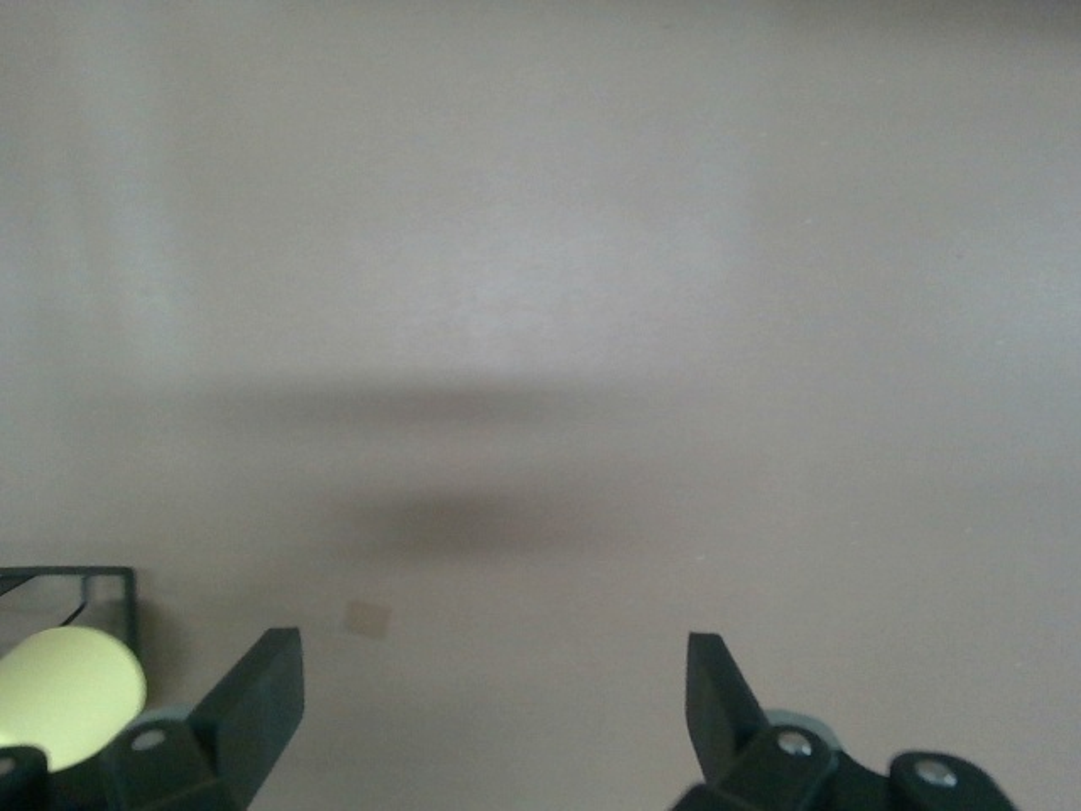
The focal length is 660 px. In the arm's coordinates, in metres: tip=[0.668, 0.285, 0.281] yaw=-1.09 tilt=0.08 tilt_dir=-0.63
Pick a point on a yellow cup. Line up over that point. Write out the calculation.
Yellow cup: pixel (66, 695)
Going straight down, the gripper lands at: (496, 462)
Offset right in the image ≈ -0.233 m
Offset up in the image ≈ -0.107 m
Image right, in the arm's axes = (cos(yaw), sin(yaw)) = (cos(-1.09), sin(-1.09)) = (0.462, -0.887)
Image up, in the arm's axes = (-sin(yaw), cos(yaw)) = (0.887, 0.462)
Move = offset right × image right + offset up × image up = -0.233 × (0.462, -0.887) + (-0.107) × (0.887, 0.462) = (-0.203, 0.157) m
Goal = tip + move = (0.668, 0.285) + (-0.203, 0.157) = (0.465, 0.442) m
Length of the move = √((-0.203)² + 0.157²) = 0.257 m
Lined up already (within 0.02 m)? 0.257 ≥ 0.02, so no
